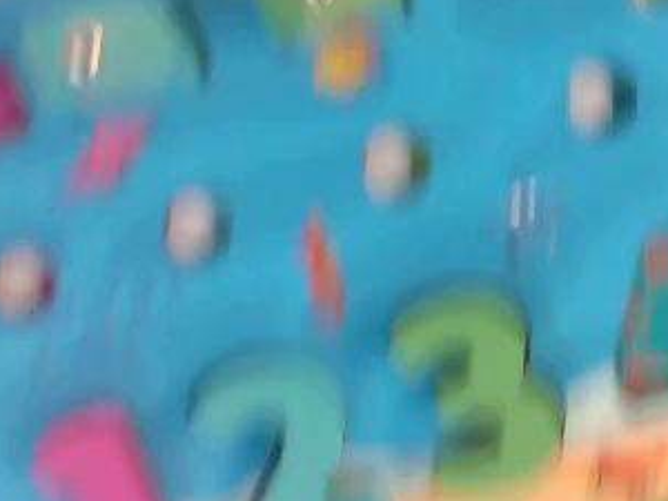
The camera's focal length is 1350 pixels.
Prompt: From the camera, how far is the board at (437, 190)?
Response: 24.2 centimetres from the camera.

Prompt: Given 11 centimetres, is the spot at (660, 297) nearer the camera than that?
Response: No

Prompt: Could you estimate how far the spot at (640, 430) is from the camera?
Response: Somewhere near 24.3 centimetres.

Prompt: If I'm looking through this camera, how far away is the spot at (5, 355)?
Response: I'd say 25.5 centimetres.

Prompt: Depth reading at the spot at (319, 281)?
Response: The depth is 24.6 centimetres.

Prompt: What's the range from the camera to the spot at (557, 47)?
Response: The camera is 24.0 centimetres from the spot at (557, 47).

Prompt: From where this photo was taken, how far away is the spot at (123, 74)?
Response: The camera is 24.9 centimetres from the spot at (123, 74).

